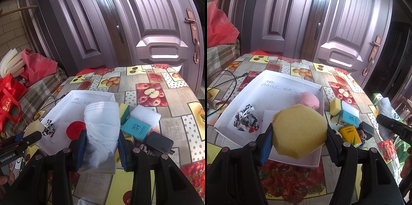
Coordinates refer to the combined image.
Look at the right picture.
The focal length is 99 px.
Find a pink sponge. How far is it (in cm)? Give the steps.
Pixel: (309, 99)
Edges: (299, 96), (319, 103)
Span in the image = √((319 − 299)² + (103 − 96)²) = 21 px
Real span ≈ 6.8 cm
Distance from the camera = focal length × real span / span in the image = 99 × 6.8 / 21 = 32.1 cm
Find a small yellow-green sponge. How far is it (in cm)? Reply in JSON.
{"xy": [335, 106], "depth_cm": 31.2}
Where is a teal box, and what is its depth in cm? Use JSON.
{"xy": [349, 119], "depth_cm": 29.8}
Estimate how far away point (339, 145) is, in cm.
7.5
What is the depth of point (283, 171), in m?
0.177
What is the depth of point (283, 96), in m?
0.349
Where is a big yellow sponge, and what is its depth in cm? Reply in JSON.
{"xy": [300, 133], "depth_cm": 9.7}
